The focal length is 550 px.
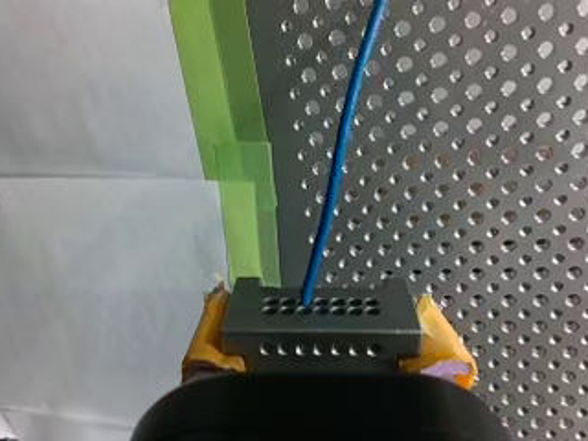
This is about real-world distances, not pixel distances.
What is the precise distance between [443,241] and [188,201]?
7.23 inches

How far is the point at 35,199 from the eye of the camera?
440 mm

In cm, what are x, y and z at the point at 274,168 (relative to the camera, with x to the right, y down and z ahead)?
(-1.3, -3.6, 37.9)

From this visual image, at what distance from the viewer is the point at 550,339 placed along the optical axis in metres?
0.37

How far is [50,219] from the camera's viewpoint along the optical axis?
0.45 meters

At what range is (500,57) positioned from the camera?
0.32 metres

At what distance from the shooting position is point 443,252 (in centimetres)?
37.2

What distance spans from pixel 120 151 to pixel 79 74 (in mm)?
58

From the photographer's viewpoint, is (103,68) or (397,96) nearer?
(397,96)

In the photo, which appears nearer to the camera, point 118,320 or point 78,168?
point 78,168

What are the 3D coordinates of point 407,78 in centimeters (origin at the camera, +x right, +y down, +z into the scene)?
(6.9, -8.7, 33.8)

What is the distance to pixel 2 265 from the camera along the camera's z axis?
479mm

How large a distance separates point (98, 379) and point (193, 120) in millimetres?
271

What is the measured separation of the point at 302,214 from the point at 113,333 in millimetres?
212

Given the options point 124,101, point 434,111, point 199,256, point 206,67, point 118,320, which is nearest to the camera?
point 434,111

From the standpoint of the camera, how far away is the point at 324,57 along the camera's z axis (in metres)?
0.35

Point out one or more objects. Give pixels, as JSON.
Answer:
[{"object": "grey connector", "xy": [320, 322]}]

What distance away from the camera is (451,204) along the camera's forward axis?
0.36 metres
